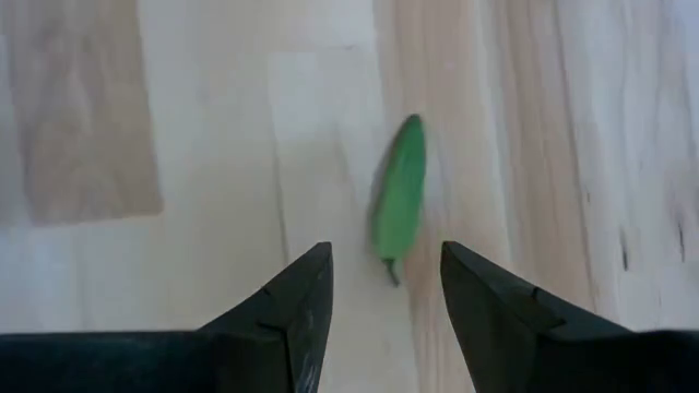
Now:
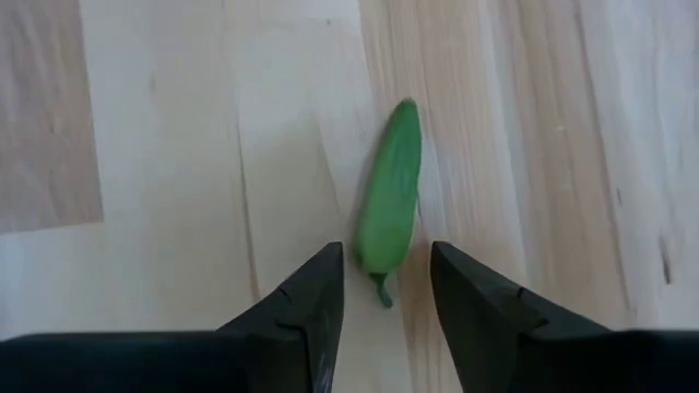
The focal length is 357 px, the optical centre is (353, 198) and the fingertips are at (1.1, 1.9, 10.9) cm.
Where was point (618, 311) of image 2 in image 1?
[585, 294]
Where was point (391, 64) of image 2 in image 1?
[401, 84]
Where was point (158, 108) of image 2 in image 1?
[208, 116]
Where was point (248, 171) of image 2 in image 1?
[282, 173]
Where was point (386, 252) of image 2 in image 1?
[397, 242]
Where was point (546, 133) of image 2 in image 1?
[529, 139]
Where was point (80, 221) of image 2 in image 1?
[142, 213]
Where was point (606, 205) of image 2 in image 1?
[577, 203]
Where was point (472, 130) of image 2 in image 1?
[468, 139]
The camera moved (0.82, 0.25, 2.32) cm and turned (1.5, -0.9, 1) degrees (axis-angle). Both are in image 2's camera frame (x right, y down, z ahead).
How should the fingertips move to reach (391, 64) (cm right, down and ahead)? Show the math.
Same point in image 1: (401, 84)
Lens distortion: small
With the camera's turn undone = (401, 84) rotated by (-1.5, 0.9, -1) degrees = (404, 93)
Parallax in y = 93 - 64 = 29 px
Pixels from centre = 93 - 198 = -105 px
Depth = (focal length * move down - pixels from centre * move ahead) / parallax = (357 * 0.25 - (-105) * 2.32) / 29 = (89.25 - (-243.6)) / 29 = 332.85 / 29 = 11.5 cm
Right of the camera = (x - centre x) * depth / focal length = (391 - 353) * 11.5 / 357 = 1.2 cm
Down from the camera = (y - centre y) * depth / focal length = (64 - 198) * 11.5 / 357 = -4.3 cm
From the fingertips = (right, down, depth) - fingertips = (1.2, -4.3, 11.5) - (1.1, 1.9, 10.9) = (0.1, -6.2, 0.6) cm
Is that point where the fingertips would close? no
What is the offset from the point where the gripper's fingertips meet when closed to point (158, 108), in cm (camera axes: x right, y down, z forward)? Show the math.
Same point in image 1: (208, 116)
Lens distortion: small
With the camera's turn undone = (208, 116) rotated by (-1.5, 0.9, -1) degrees = (214, 129)
Parallax in x = 214 - 158 = 56 px
Pixels from centre = 214 - 353 = -139 px
Depth = (focal length * move right - pixels from centre * move ahead) / parallax = (357 * 0.82 - (-139) * 2.32) / 56 = (292.74 - (-322.48)) / 56 = 615.22 / 56 = 11.0 cm
Right of the camera = (x - centre x) * depth / focal length = (158 - 353) * 11.0 / 357 = -6.0 cm
Down from the camera = (y - centre y) * depth / focal length = (108 - 198) * 11.0 / 357 = -2.8 cm
From the fingertips = (right, down, depth) - fingertips = (-6.0, -2.8, 11.0) - (1.1, 1.9, 10.9) = (-7.1, -4.7, 0.1) cm
Is that point where the fingertips would close? no
